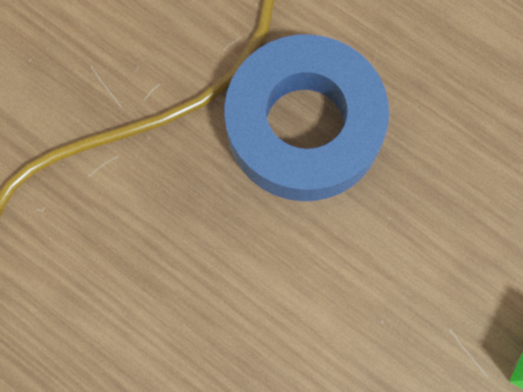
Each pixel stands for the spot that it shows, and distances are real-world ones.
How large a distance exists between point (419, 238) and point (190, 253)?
0.09 meters

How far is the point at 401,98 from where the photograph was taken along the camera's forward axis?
33.9 cm

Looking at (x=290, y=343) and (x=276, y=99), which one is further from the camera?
(x=276, y=99)

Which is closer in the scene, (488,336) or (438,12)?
(488,336)

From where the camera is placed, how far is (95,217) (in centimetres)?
32.8

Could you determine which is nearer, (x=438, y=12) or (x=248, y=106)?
(x=248, y=106)

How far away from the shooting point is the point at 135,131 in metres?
0.33

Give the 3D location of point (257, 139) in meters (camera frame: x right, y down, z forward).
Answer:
(-0.001, -0.022, 0.316)

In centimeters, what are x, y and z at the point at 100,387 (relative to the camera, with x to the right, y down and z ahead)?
(-6.2, 7.3, 31.1)

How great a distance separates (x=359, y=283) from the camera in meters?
0.32

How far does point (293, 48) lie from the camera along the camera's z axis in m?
0.33

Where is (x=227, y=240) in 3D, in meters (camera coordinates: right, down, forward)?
(-0.014, 0.018, 0.325)

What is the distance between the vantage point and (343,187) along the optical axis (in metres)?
0.32

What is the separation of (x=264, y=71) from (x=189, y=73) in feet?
0.12

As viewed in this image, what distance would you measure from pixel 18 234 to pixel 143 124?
6.7 centimetres

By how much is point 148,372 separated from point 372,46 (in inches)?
6.43

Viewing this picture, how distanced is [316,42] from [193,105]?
0.186 ft

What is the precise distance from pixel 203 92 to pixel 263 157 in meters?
0.04

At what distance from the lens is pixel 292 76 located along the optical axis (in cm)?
32.4

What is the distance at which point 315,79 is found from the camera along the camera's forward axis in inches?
12.94

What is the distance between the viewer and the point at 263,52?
1.065ft
